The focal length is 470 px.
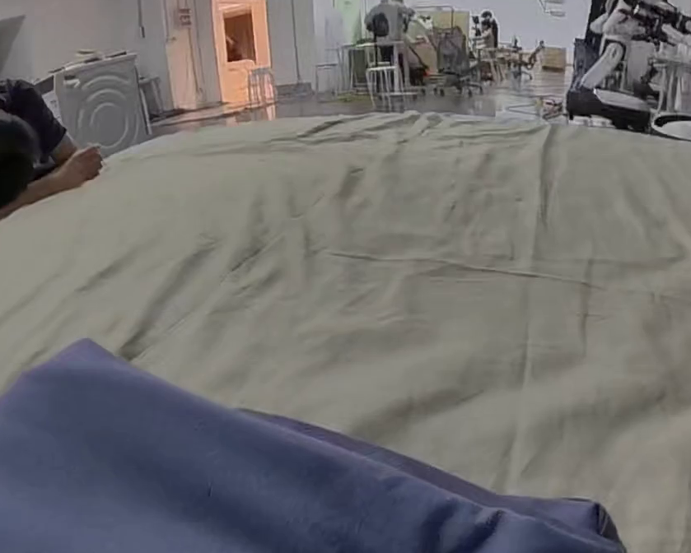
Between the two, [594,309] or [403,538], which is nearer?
[403,538]

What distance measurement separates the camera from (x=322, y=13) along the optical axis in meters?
6.344

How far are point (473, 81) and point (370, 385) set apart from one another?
6699mm

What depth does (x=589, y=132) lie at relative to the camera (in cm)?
79.3

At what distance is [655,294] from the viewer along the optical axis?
25.8 centimetres

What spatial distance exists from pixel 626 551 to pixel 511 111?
4.970m

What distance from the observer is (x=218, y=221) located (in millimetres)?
450

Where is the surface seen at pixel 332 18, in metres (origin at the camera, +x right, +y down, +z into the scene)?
(-0.333, -3.881, 6.471)

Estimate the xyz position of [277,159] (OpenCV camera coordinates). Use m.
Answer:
(-0.104, -0.175, 0.690)

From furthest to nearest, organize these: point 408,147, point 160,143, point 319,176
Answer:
point 160,143
point 408,147
point 319,176

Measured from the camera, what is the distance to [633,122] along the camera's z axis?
3.196 m

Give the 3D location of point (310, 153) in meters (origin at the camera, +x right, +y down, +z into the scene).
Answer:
(-0.056, -0.186, 0.699)

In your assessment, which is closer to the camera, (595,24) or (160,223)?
(160,223)

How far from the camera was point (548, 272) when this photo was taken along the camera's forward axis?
11.52 inches

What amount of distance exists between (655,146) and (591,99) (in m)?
3.208

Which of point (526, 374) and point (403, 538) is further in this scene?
point (526, 374)

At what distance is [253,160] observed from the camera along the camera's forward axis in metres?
0.700

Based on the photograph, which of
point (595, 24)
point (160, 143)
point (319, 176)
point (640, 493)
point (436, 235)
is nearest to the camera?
point (640, 493)

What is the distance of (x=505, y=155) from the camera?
1.980ft

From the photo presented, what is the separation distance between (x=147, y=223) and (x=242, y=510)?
436 millimetres

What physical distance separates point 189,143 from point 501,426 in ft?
3.302

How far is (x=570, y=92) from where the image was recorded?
3498 millimetres

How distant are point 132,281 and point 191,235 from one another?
0.284ft
